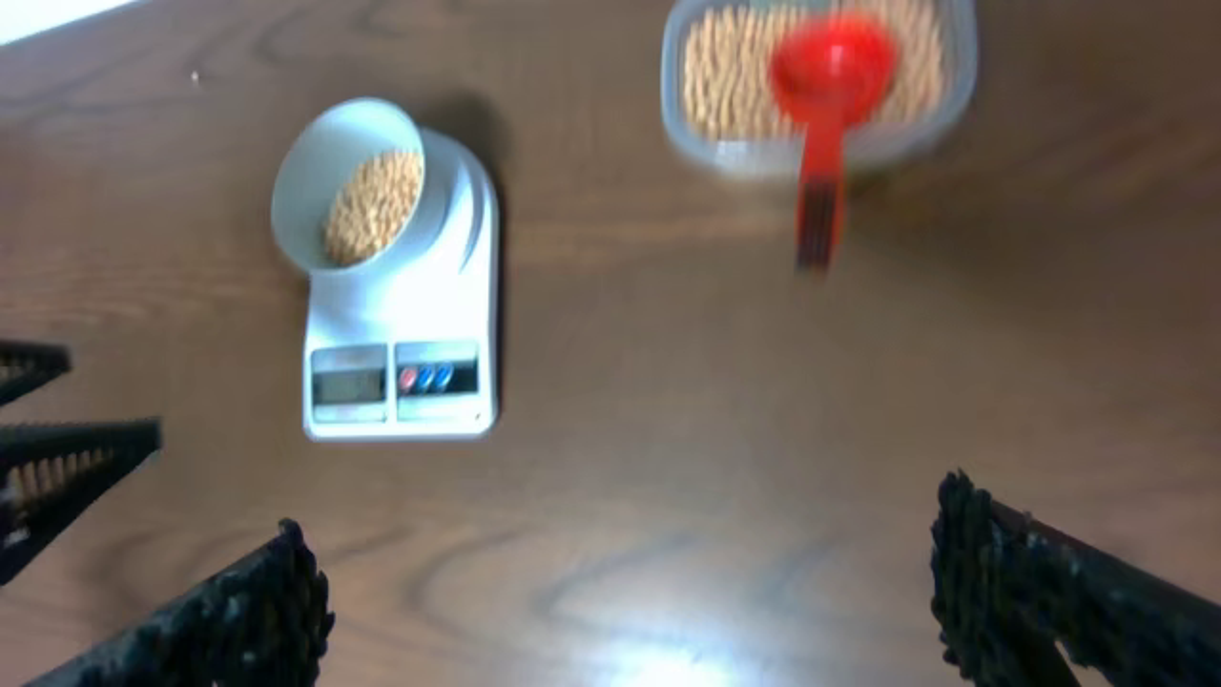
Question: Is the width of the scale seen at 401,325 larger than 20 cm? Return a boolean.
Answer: False

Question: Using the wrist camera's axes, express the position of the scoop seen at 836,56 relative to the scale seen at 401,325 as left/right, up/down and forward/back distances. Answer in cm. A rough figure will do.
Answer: Right 27 cm, up 15 cm, back 10 cm

